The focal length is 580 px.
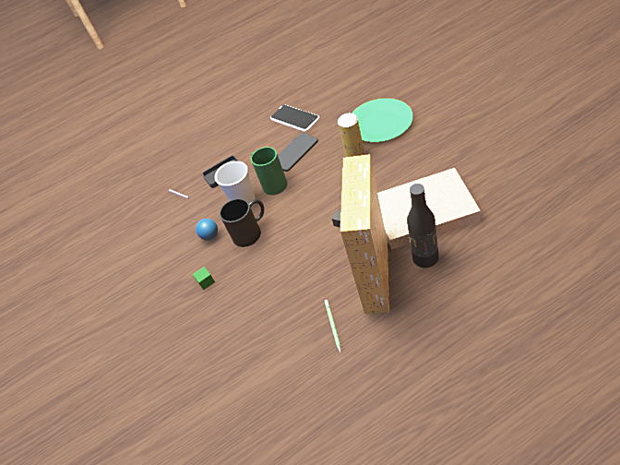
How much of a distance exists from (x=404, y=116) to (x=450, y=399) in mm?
841

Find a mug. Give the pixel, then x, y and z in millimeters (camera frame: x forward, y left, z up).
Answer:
[244,226], at (1435, 160, 15)

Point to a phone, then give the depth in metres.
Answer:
(296, 150), 1.667 metres

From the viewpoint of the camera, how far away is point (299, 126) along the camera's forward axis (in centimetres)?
173.2

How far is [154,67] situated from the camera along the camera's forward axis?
215.4 cm

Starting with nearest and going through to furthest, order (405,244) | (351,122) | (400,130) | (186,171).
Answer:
(405,244), (351,122), (400,130), (186,171)

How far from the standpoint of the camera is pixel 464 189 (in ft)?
4.58

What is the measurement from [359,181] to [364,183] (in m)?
0.01

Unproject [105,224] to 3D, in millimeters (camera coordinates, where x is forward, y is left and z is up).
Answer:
(1663, 582, 23)

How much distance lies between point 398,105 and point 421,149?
7.59 inches

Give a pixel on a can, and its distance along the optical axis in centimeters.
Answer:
(351,135), 151.6 centimeters

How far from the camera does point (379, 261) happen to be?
1170 millimetres

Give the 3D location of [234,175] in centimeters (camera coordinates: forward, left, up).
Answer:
(156.1, 20.1, 15.2)

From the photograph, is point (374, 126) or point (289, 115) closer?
point (374, 126)

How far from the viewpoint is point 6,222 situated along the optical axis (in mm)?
1770

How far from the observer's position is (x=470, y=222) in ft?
4.49

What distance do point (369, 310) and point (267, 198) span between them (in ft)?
1.56

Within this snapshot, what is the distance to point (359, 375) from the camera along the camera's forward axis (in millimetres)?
1192

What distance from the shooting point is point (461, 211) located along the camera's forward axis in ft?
4.44

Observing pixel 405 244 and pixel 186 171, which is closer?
pixel 405 244
